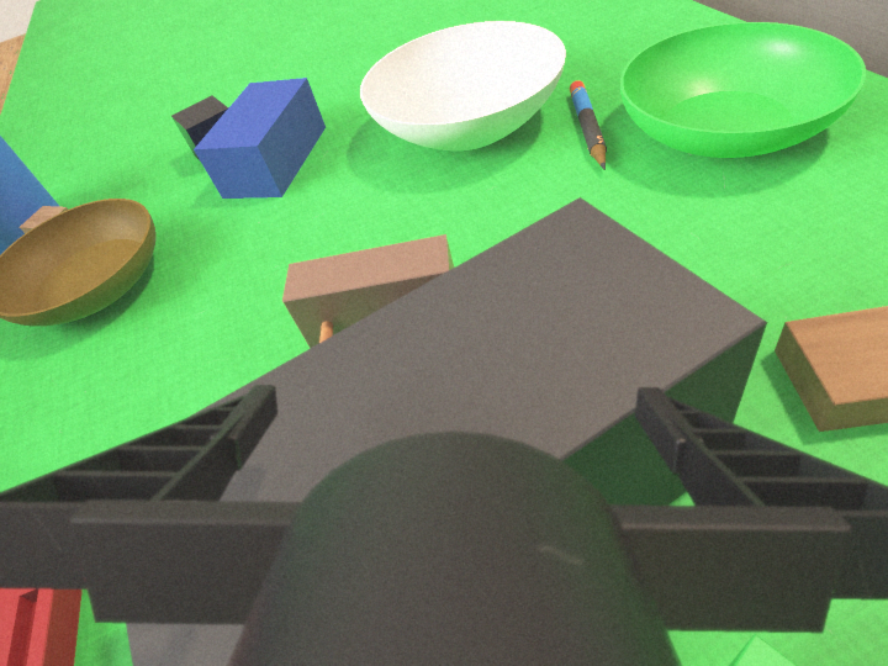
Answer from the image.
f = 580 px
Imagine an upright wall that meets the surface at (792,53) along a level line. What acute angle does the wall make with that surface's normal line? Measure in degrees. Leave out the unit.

57

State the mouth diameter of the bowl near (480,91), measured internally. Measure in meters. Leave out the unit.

0.153

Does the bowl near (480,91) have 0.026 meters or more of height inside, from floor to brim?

Yes

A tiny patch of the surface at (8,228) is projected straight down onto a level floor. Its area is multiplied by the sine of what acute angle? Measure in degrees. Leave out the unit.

1

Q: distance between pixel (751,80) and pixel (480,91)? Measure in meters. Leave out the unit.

0.207

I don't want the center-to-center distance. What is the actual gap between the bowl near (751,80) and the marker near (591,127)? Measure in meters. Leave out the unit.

0.022

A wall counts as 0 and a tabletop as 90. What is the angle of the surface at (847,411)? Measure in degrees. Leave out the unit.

0

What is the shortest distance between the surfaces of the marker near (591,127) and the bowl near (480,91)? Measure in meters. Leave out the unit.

0.023

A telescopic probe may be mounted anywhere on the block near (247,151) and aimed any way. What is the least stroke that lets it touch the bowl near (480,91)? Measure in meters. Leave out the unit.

0.057

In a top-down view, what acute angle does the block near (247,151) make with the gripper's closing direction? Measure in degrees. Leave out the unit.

78

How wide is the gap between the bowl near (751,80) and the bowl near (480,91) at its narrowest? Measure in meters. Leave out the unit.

0.041

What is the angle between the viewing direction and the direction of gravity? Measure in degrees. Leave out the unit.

42

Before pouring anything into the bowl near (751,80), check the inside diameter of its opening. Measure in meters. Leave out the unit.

0.140

